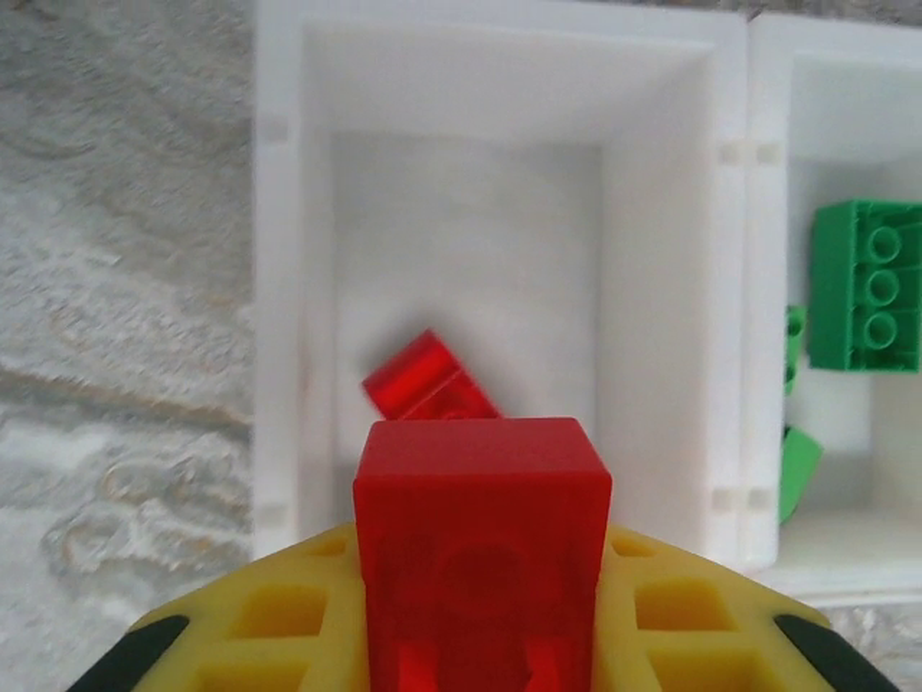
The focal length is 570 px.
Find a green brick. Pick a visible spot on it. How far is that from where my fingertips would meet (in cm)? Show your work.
Where the fingertips would meet: at (475, 559), depth ≈ 9.3 cm
Green brick: at (866, 263), depth ≈ 21.0 cm
Ahead = object depth − fingertip depth = 21.0 − 9.3 = 11.7 cm
Right of the fingertips ≈ 14.8 cm
Down from the fingertips ≈ -6.6 cm
Straight-line distance = √(ahead² + right² + down²) = √(11.7² + 14.8² + (-6.6)²) = 20.0 cm
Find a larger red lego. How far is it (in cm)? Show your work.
Pixel: (481, 515)
Opposite edges: (360, 555), (601, 555)
Span in the image = 601 − 360 = 241 px
Real span ≈ 2.9 cm
Depth = focal length × real span ÷ span in the image = 570 × 2.9 ÷ 241 = 6.9 cm
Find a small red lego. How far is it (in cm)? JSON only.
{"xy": [421, 385], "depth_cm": 19.1}
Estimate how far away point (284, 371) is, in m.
0.130
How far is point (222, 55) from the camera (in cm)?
19.9
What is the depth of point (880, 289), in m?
0.211
